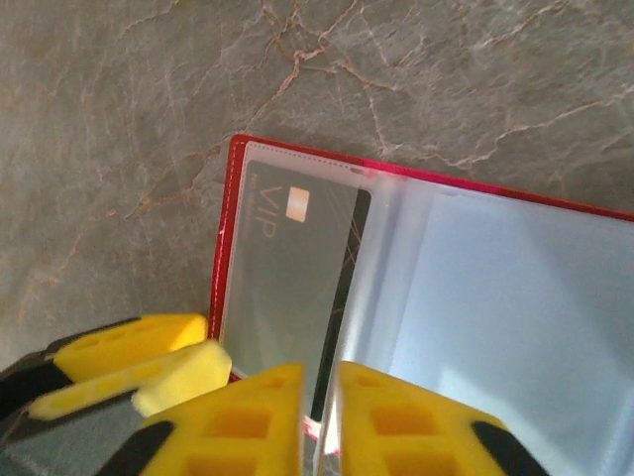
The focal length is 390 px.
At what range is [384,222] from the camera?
119 millimetres

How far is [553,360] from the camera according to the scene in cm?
9.5

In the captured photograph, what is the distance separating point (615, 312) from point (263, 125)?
130 mm

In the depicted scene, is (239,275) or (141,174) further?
(141,174)

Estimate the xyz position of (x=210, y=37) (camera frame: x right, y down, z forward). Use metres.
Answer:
(-0.050, -0.090, 0.175)

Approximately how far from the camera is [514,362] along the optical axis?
9.9 cm

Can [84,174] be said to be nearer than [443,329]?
No

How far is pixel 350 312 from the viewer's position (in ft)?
0.417

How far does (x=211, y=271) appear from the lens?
181mm

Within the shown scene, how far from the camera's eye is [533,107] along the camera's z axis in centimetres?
9.8

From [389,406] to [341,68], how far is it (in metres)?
0.108

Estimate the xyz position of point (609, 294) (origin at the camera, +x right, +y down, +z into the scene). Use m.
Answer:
(0.068, 0.014, 0.090)

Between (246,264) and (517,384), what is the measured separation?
0.338 feet

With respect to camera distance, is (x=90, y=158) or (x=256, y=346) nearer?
(x=256, y=346)

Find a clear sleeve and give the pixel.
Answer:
[381, 269]

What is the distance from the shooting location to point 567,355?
0.306 ft

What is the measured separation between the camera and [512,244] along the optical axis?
101mm

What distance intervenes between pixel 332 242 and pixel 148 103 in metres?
0.147
